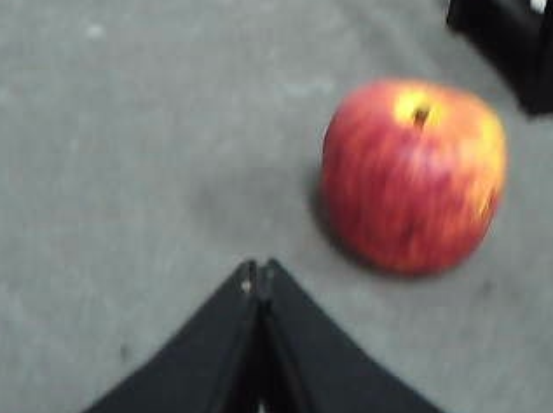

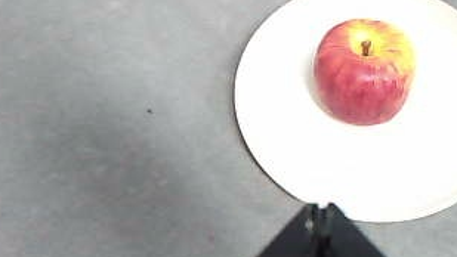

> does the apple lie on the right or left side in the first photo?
right
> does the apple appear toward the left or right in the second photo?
right
